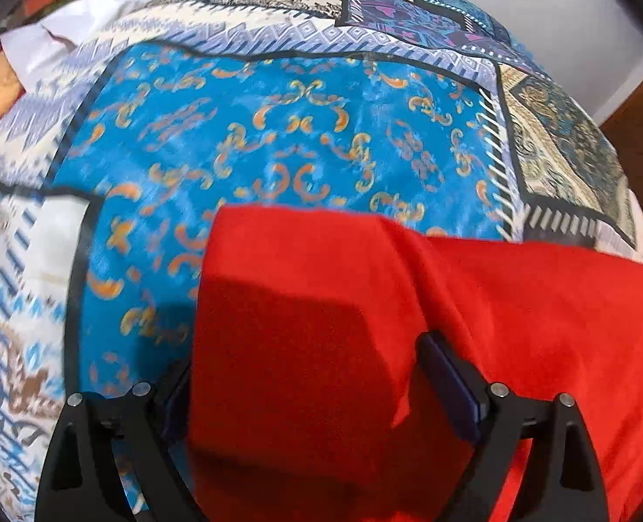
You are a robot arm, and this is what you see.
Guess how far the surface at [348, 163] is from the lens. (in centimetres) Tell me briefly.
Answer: The distance between the lens and the surface at [348, 163] is 13.4 cm.
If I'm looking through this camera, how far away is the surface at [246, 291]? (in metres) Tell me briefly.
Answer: In camera coordinates, the surface at [246, 291] has a depth of 0.090 m.
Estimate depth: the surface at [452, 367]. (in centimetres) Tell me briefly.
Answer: From the viewpoint of this photo, the surface at [452, 367] is 8.0 cm away.
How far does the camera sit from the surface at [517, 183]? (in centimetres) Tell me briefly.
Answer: Along the camera's viewing axis, the surface at [517, 183] is 13.1 cm out.
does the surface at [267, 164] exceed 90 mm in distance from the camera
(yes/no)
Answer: yes
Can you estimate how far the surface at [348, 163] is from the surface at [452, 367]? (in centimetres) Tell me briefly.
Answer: The 3D distance between the surface at [452, 367] and the surface at [348, 163] comes to 10.8 cm.
